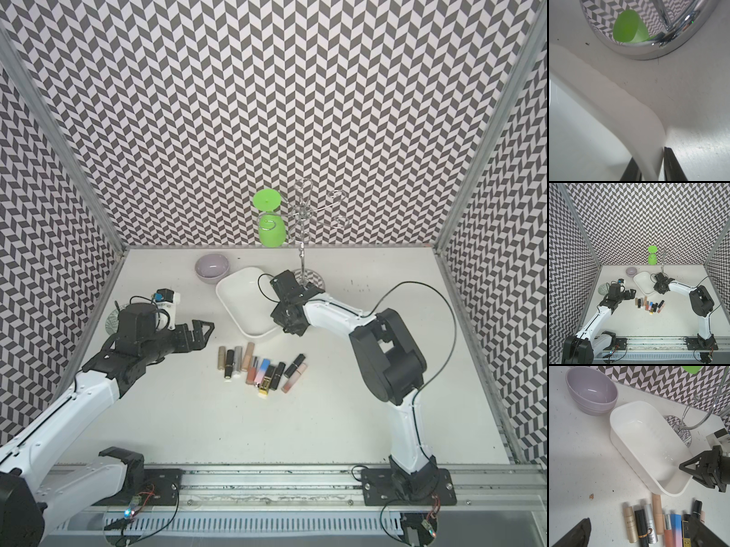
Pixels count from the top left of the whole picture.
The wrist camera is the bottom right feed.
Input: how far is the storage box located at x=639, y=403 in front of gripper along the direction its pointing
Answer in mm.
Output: 285
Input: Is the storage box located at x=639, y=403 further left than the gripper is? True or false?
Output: False
